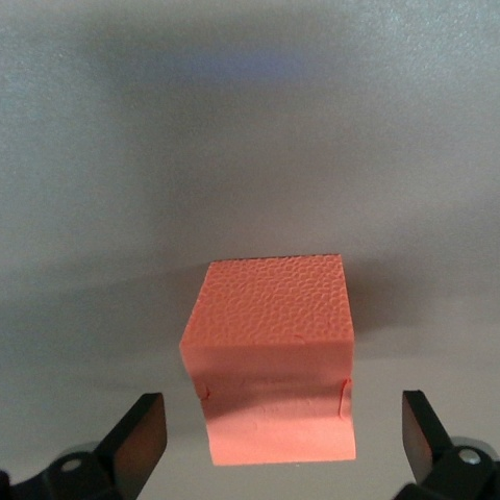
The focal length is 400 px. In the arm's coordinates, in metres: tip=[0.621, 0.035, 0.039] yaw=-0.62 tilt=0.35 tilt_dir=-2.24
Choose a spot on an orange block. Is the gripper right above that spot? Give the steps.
Orange block: at (268, 343)
Going straight down, the gripper lands at: (284, 398)
Offset right in the picture ≈ -0.003 m
Offset up in the picture ≈ 0.036 m
Picture right, in the arm's axes = (cos(yaw), sin(yaw)) = (cos(-0.62), sin(-0.62)) = (0.814, -0.581)
Picture up, in the arm's axes = (-sin(yaw), cos(yaw)) = (0.581, 0.814)
Move = offset right × picture right + offset up × picture up = -0.003 × (0.814, -0.581) + 0.036 × (0.581, 0.814) = (0.018, 0.031) m
Target = tip + move = (0.621, 0.035) + (0.018, 0.031) = (0.639, 0.066) m
Distance to move = √(0.018² + 0.031²) = 0.036 m
Lined up (within 0.02 m)? 0.036 ≥ 0.02, so no
